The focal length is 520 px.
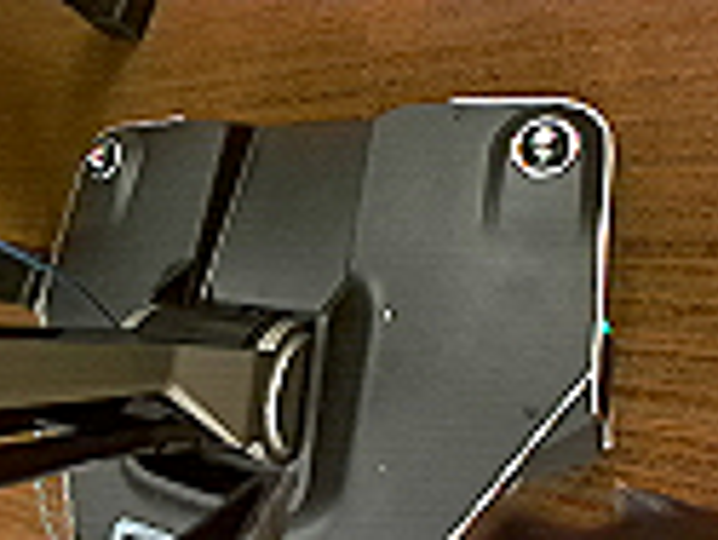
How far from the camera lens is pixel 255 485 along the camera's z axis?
12.2 centimetres

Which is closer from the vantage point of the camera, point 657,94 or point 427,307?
point 427,307

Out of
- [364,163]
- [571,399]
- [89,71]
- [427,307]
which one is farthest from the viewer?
[89,71]

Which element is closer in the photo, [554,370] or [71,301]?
[554,370]

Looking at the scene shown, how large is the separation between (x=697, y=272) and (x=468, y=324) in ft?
1.189

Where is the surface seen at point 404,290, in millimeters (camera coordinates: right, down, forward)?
(43, 19, 476)

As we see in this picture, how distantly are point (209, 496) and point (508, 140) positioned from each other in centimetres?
42.1

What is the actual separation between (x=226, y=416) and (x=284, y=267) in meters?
0.219

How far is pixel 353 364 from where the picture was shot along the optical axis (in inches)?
18.37

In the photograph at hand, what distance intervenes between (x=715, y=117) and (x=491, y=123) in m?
0.350

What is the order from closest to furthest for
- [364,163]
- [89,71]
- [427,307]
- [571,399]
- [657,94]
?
[571,399] < [427,307] < [364,163] < [657,94] < [89,71]

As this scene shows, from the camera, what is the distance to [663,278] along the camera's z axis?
636mm

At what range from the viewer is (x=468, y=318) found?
45.1 cm

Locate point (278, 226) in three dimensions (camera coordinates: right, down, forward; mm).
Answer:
(-91, -49, 593)

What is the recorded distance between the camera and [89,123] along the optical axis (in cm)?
104.2

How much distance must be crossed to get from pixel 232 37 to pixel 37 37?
512 mm

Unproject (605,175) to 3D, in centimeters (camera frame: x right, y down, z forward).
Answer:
(21.2, -8.1, 43.8)

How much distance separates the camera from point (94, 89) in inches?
41.22

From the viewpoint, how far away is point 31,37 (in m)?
1.141

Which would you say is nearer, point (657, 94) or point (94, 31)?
point (657, 94)

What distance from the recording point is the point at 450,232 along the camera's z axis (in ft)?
1.560

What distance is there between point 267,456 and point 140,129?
0.464 metres

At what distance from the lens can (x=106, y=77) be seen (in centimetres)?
104.0
